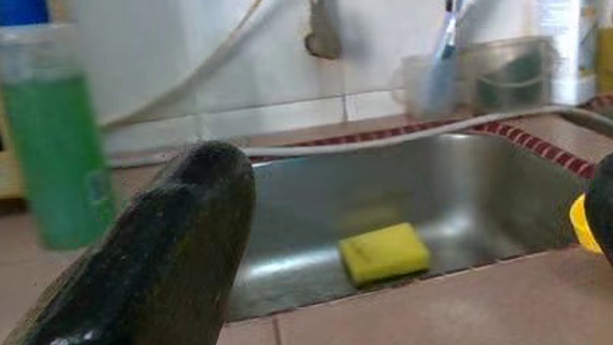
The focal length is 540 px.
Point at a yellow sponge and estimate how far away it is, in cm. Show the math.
Pixel: (385, 250)
Edges: (345, 264), (424, 244)
Size in the image = √((424 - 345)² + (264 - 244)²) = 81 px
Actual size ≈ 9.7 cm
Distance from the camera = focal length × actual size / size in the image = 540 × 9.7 / 81 = 64.7 cm
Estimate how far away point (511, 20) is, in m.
0.770
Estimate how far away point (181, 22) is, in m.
0.643
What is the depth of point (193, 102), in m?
0.669
